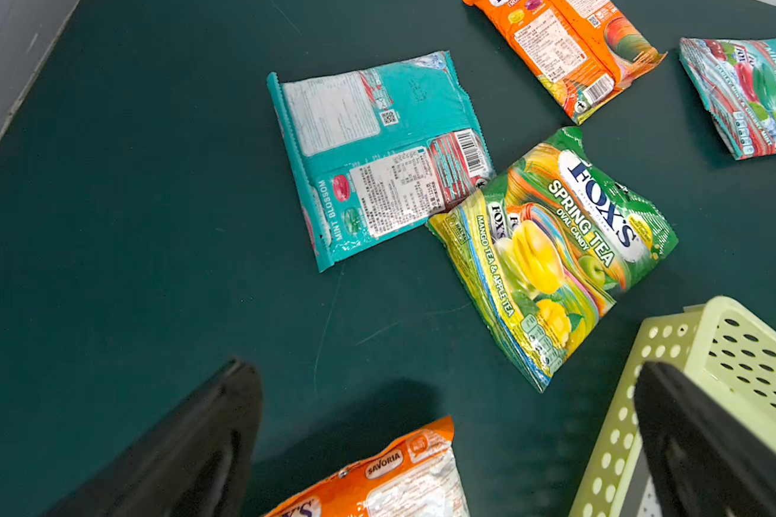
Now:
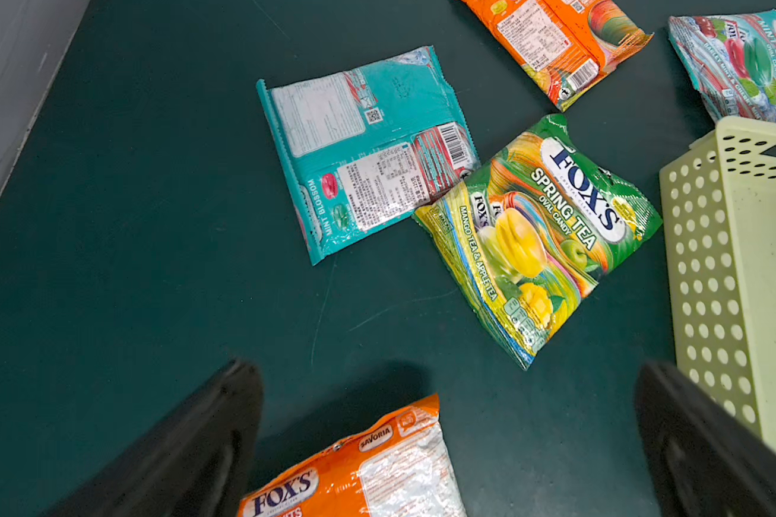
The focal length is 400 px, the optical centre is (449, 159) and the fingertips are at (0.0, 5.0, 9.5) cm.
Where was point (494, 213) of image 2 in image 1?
[512, 224]
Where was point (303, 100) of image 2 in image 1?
[315, 97]
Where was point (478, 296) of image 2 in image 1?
[493, 311]
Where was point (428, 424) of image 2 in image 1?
[441, 449]
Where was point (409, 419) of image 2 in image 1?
[421, 443]
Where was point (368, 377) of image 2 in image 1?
[374, 397]
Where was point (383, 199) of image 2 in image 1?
[396, 204]
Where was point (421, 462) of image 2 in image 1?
[434, 492]
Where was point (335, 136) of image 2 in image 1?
[349, 137]
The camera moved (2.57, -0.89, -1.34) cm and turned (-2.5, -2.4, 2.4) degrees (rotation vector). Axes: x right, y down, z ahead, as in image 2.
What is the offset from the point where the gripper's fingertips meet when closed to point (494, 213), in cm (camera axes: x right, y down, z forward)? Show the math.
Match in image 1: (512, 224)
Lens distortion: small
Without the rotation = (512, 224) rotated by (2.5, 2.4, -2.4) degrees = (531, 204)
Disparity in x = 531 − 494 = 37 px
Pixels from centre = 531 − 449 = 82 px
Depth = (focal length × move right − pixels from centre × move ahead) ÷ disparity = (400 × 2.57 − 82 × (-1.34)) ÷ 37 = (1028 − (-109.88)) ÷ 37 = 1137.88 ÷ 37 = 30.8 cm
Right of the camera ≈ 3.5 cm
Down from the camera ≈ 3.9 cm
Offset = (right, down, depth) − fingertips = (3.5, 3.9, 30.8) − (0.0, 5.0, 9.5) = (3.5, -1.1, 21.3) cm
Between the fingers? no
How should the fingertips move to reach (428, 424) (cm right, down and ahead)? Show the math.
Match in image 1: (441, 449)
Lens distortion: small
Without the rotation = (441, 449) rotated by (2.5, 2.4, -2.4) degrees = (469, 423)
Disparity in x = 469 − 428 = 41 px
Pixels from centre = 469 − 449 = 20 px
Depth = (focal length × move right − pixels from centre × move ahead) ÷ disparity = (400 × 2.57 − 20 × (-1.34)) ÷ 41 = (1028 − (-26.8)) ÷ 41 = 1054.8 ÷ 41 = 25.7 cm
Right of the camera ≈ -1.3 cm
Down from the camera ≈ 16.0 cm
Offset = (right, down, depth) − fingertips = (-1.3, 16.0, 25.7) − (0.0, 5.0, 9.5) = (-1.3, 11.0, 16.2) cm
Between the fingers? no
